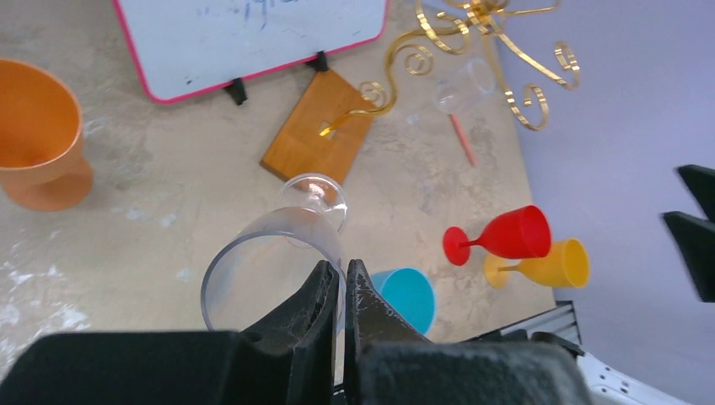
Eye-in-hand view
Q: Is the gap between the camera and the surface at (590, 311) smaller than 150 centimetres?
A: yes
Q: For this image, is the surface at (368, 60) less than 40 centimetres away from the camera?
A: no
Q: The surface at (370, 107) and the surface at (398, 29): which is further from the camera?
A: surface at (398, 29)
Q: In this picture, how far from the camera is the surface at (392, 123) in centimetres? Number only.
A: 67.4
Q: Where along the depth axis is the surface at (680, 386), counting from the camera in centimetres? Number only.
A: 67.8
Q: What depth does the camera see the surface at (398, 265) at in centimetres? Number only.
A: 61.2
